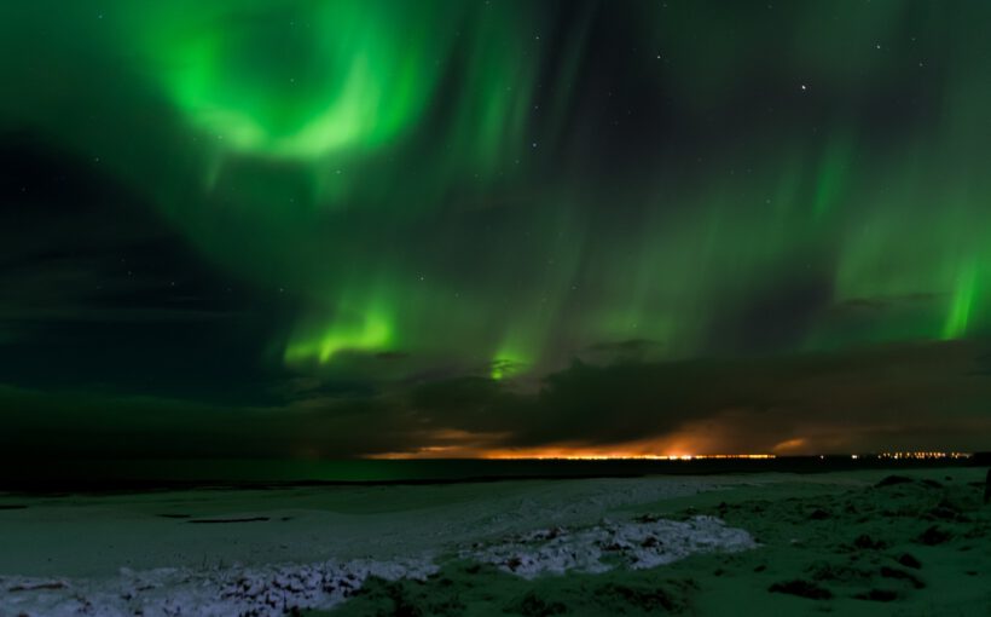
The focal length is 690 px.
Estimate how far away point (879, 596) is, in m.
5.996
